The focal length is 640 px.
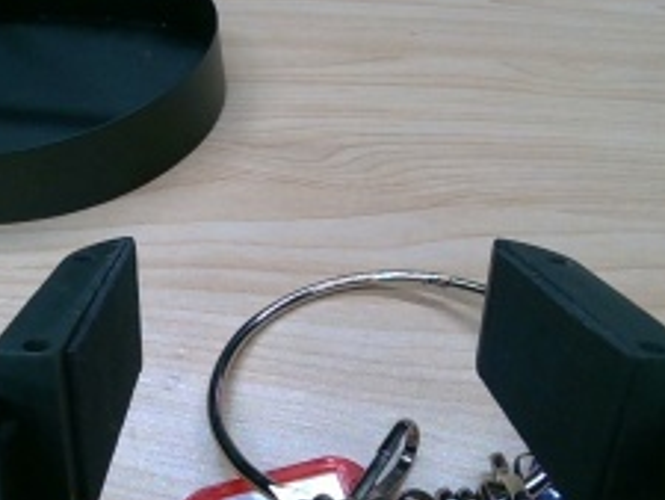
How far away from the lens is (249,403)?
16.6 cm

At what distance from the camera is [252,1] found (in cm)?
33.9

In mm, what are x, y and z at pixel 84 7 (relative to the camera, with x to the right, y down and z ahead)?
(-126, -124, 316)

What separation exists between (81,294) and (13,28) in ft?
0.982

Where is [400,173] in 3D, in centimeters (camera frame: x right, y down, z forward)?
(2.3, -2.7, 23.4)

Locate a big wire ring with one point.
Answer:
(329,338)

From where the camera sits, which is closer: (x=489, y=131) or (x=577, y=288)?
(x=577, y=288)

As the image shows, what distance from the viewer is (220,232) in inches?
8.36

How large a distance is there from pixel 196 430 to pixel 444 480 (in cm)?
6.1

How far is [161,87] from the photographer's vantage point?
0.896 feet

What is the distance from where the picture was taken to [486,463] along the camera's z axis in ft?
0.509

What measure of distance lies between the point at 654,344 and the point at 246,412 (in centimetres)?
11.0

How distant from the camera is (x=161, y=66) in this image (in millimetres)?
286

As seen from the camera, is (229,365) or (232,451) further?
(229,365)

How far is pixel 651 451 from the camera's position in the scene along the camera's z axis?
76 mm

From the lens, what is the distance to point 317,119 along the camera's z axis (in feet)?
0.849

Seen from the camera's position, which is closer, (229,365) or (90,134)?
(229,365)
